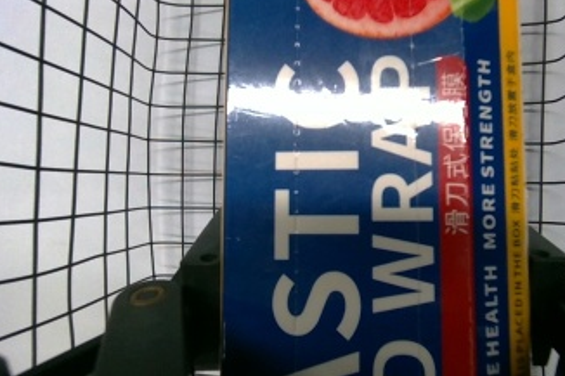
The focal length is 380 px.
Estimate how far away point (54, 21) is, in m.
0.163
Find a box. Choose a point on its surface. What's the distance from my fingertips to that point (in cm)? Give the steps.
Where the fingertips would meet: at (356, 217), depth ~ 11.2 cm
Box: at (376, 290), depth ~ 5.5 cm
Ahead = object depth - fingertip depth = 5.5 - 11.2 = -5.7 cm
Right of the fingertips ~ -0.2 cm
Down from the fingertips ~ 0.7 cm
Straight-line distance = sqrt(ahead**2 + right**2 + down**2) = sqrt((-5.7)**2 + (-0.2)**2 + 0.7**2) = 5.7 cm
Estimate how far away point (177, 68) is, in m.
0.154
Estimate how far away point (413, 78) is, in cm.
5.7
